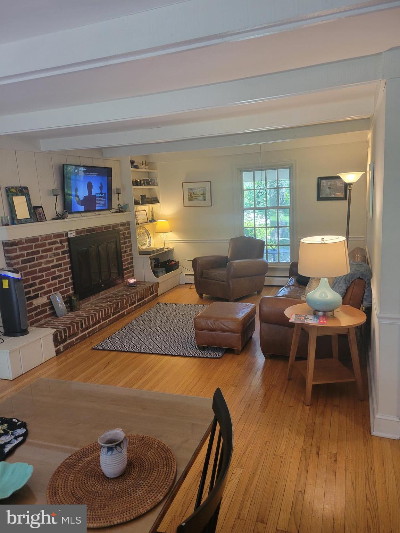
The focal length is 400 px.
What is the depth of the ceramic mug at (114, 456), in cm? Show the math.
Endpoints: (111, 429), (116, 477)
Actual size ≈ 14.5 cm
Size in pixels = √((116 - 111)² + (477 - 429)²) = 48 px
Depth = focal length × actual size / size in pixels = 400 × 14.5 / 48 = 120.8 cm
